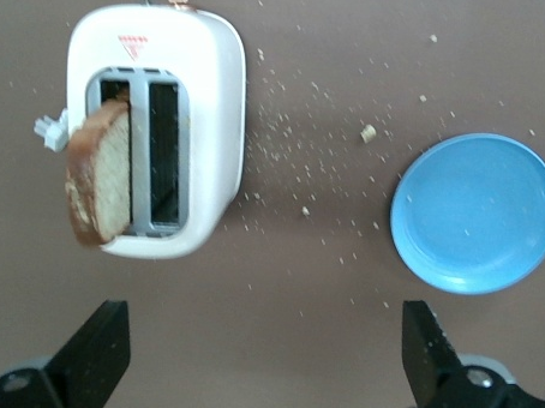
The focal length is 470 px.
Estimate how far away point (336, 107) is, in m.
0.548
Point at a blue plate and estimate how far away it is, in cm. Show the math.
Position in the image: (475, 204)
Opposite edges: (475, 135), (475, 293)
Size in the image = 293 - 135 = 158 px
Actual size ≈ 19.7 cm
Distance from the camera = focal length * actual size / size in the image = 470 * 19.7 / 158 = 58.6 cm
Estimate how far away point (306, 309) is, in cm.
59.9
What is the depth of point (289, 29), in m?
0.532
